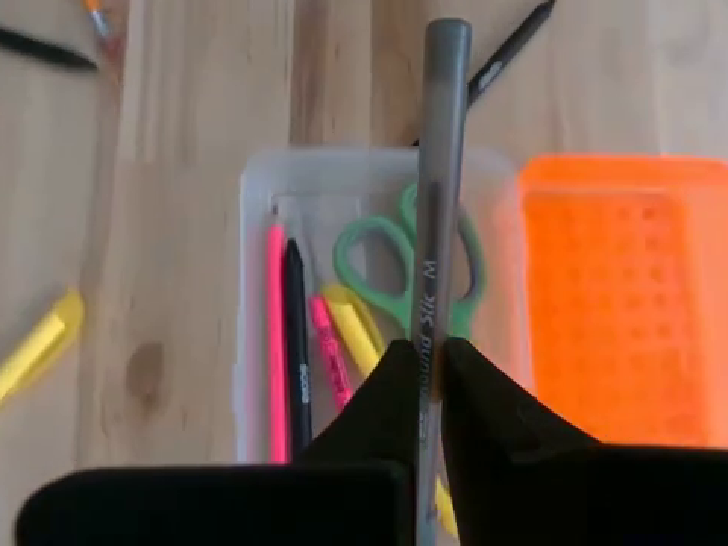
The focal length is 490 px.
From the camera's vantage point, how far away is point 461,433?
0.07 meters

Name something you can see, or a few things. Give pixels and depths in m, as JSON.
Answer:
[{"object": "grey pen", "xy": [437, 181], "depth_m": 0.093}]

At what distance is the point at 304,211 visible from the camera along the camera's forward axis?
254 mm

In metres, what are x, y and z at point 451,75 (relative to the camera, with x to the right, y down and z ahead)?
(0.016, -0.035, 0.087)

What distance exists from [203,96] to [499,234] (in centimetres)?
17.3

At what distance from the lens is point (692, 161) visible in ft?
0.85

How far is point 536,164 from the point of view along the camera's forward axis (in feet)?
0.83

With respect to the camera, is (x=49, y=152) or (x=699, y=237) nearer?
(x=49, y=152)

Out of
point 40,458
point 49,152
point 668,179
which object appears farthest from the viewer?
point 668,179

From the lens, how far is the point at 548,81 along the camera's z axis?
0.962ft

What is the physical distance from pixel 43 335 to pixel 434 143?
0.22 metres

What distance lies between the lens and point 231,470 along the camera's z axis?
1.38 inches

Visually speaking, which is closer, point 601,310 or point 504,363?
point 504,363

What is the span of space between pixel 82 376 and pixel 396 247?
6.47 inches

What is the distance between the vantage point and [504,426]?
0.211 ft

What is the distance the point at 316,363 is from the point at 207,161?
120 mm

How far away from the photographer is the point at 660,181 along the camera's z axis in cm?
27.4

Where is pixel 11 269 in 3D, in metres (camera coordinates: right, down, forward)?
(-0.171, -0.002, 0.241)
